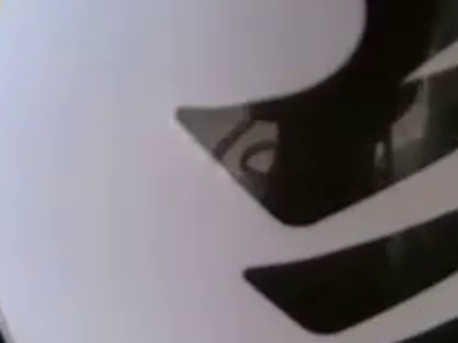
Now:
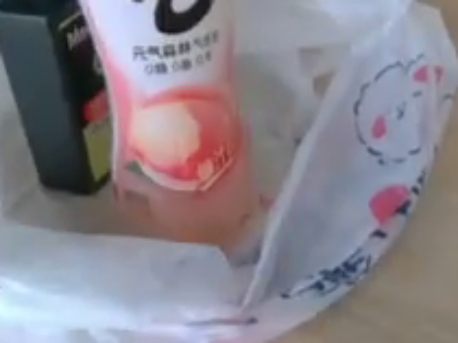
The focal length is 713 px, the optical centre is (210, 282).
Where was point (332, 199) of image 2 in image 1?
out of view
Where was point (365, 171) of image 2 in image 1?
out of view
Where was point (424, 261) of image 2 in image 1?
out of view
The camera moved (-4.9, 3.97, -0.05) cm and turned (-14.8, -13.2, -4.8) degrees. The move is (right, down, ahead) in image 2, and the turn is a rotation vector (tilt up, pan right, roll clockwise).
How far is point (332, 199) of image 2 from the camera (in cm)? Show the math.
Same point in image 1: out of view, so can't triangulate
Estimated depth ≈ 29.8 cm
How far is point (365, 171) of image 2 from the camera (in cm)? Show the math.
Same point in image 1: out of view, so can't triangulate
Estimated depth ≈ 31.3 cm
